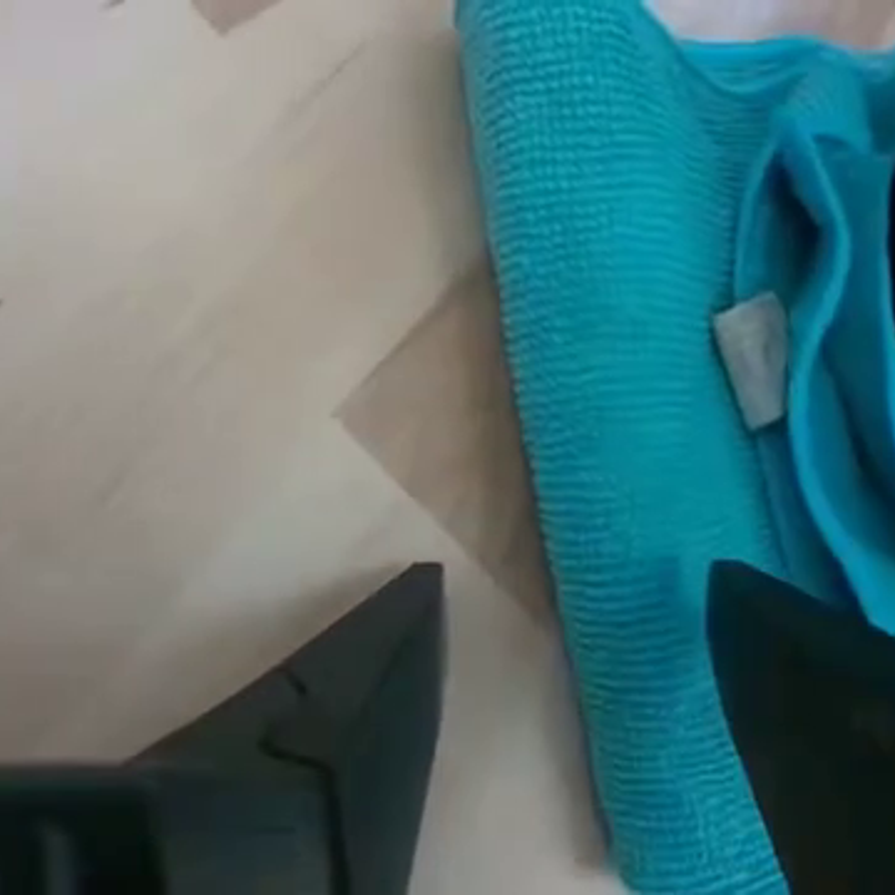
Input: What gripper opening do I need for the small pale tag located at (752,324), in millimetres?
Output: Approximately 11 mm
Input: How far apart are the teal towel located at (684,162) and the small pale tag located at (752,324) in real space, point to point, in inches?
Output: Approximately 1.1 in
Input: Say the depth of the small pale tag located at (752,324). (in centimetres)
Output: Approximately 12.8 cm
